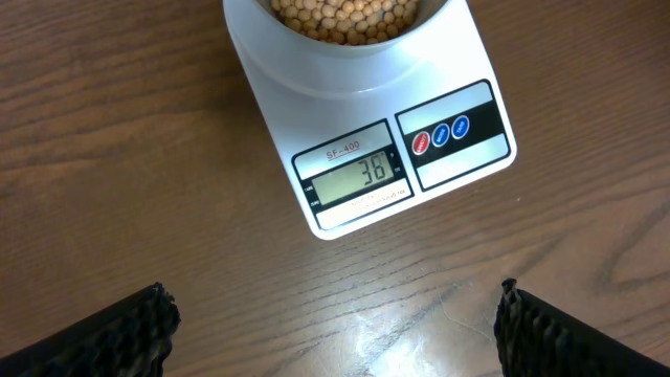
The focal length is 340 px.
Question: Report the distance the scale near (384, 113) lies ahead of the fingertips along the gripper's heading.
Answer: 5.9 inches

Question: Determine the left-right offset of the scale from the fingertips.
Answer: 1.2 inches to the right

